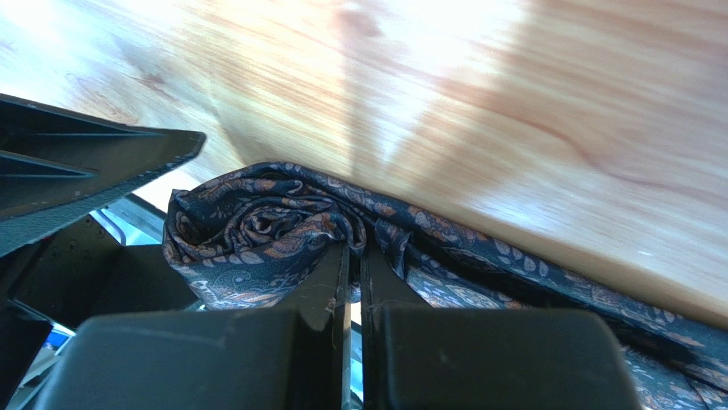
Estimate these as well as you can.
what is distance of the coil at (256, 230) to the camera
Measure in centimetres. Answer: 14.0 cm.
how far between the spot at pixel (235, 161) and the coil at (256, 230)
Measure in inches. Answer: 1.8 in.
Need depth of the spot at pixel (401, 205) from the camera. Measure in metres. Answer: 0.120 m.
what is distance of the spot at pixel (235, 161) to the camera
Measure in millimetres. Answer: 168 mm.
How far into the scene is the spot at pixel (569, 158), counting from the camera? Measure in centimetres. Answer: 7.7 cm.
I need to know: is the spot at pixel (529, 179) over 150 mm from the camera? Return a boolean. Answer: False
